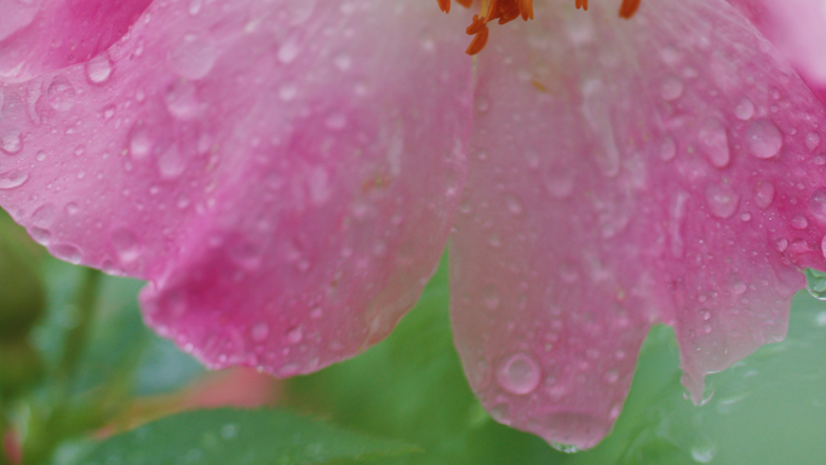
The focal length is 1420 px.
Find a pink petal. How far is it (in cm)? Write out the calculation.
Position in the image: (256, 148)
Endpoints: (21, 222), (471, 78)
Size in pixels = sqrt((471 - 21)^2 + (222 - 78)^2) = 472 px
Physical size ≈ 2.3 cm
Depth = focal length * physical size / size in pixels = 1420 * 2.3 / 472 = 6.9 cm
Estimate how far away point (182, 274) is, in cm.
6.6
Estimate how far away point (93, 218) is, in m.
0.066
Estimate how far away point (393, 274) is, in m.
0.070
